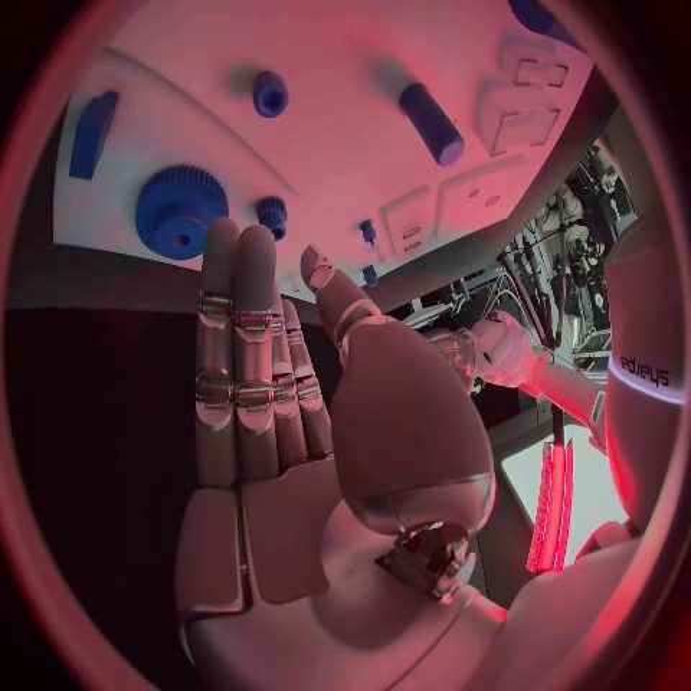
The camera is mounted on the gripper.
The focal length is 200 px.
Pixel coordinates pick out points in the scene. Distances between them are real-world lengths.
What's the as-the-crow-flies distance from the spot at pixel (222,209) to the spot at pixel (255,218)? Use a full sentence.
The spot at pixel (222,209) and the spot at pixel (255,218) sit about 37 millimeters from each other.
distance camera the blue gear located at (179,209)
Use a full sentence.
The distance between the camera and the blue gear located at (179,209) comes out to 73 millimeters.
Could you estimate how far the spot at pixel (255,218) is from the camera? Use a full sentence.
From the viewpoint of this photo, the spot at pixel (255,218) is 129 millimeters away.
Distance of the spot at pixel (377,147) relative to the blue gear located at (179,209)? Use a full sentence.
The straight-line distance between the blue gear located at (179,209) and the spot at pixel (377,147) is 122 millimeters.
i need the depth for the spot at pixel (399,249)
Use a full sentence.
The image puts the spot at pixel (399,249) at a depth of 254 millimeters.
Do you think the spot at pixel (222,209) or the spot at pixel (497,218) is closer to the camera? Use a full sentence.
Between the spot at pixel (497,218) and the spot at pixel (222,209), the nearer to the camera turns out to be the spot at pixel (222,209).
